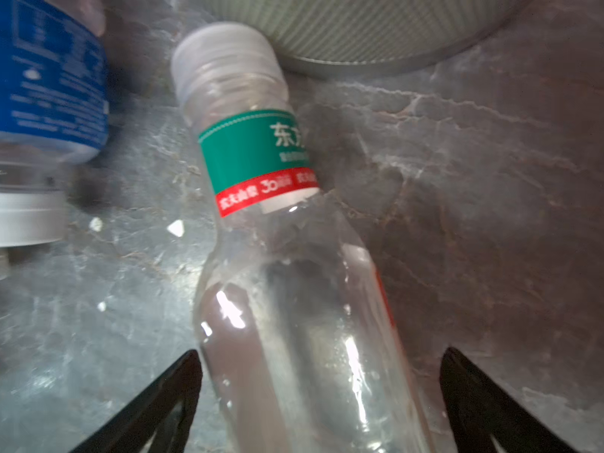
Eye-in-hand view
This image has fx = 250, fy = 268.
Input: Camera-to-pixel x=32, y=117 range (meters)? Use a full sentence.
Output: The distance between the lens and pixel x=32, y=117 is 0.096 m.
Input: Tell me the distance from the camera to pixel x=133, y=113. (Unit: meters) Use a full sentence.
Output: The depth of pixel x=133, y=113 is 0.140 m.
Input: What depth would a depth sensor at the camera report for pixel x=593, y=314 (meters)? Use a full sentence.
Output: The depth of pixel x=593, y=314 is 0.110 m.
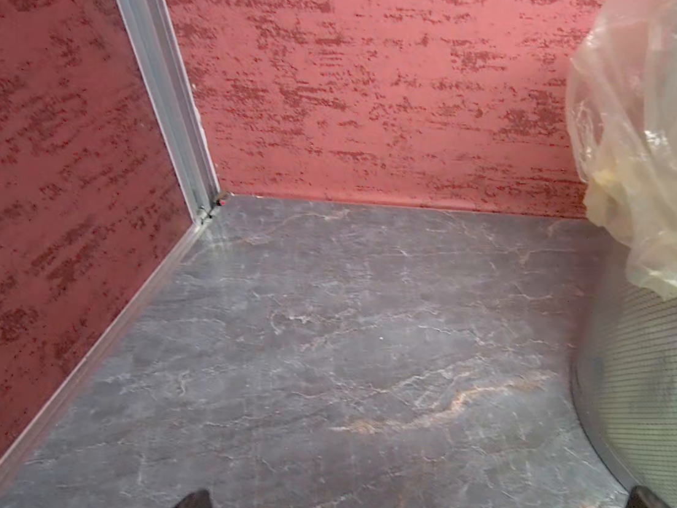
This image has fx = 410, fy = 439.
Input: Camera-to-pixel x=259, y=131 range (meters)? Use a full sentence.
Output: The distance between the lens and pixel x=259, y=131 is 0.573 m.
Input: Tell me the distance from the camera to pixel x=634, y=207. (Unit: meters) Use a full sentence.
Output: The depth of pixel x=634, y=207 is 0.147 m.
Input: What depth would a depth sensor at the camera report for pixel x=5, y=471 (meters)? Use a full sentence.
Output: The depth of pixel x=5, y=471 is 0.387 m.
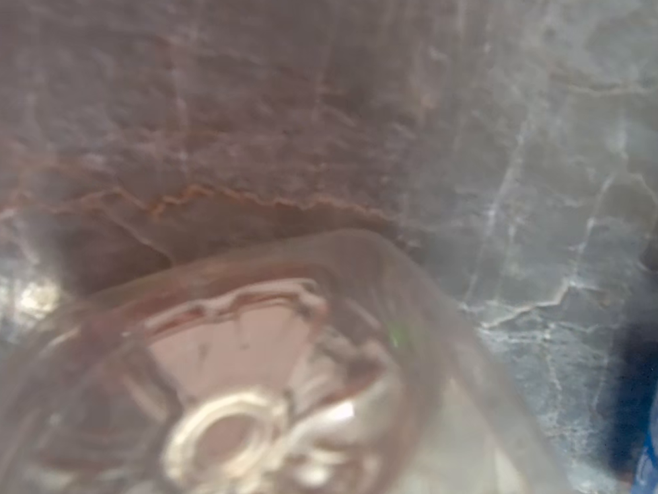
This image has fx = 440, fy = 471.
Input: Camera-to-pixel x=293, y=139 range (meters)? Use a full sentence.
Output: The distance between the lens and pixel x=293, y=139 is 0.072 m.
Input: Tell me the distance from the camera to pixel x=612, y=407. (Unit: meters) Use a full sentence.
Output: The depth of pixel x=612, y=407 is 0.111 m.
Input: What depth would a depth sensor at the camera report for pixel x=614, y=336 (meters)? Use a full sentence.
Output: The depth of pixel x=614, y=336 is 0.103 m.
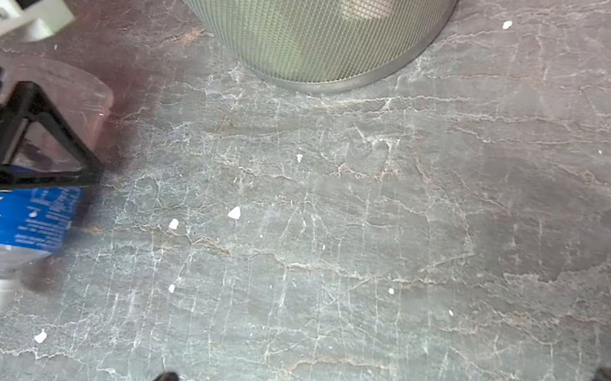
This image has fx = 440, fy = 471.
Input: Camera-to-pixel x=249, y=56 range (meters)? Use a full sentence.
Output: The distance between the lens and pixel x=249, y=56 is 0.314 m.
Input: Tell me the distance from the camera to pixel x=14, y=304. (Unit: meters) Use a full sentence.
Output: The depth of pixel x=14, y=304 is 0.377 m.
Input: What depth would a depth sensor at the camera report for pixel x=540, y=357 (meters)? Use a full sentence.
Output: The depth of pixel x=540, y=357 is 0.240 m.
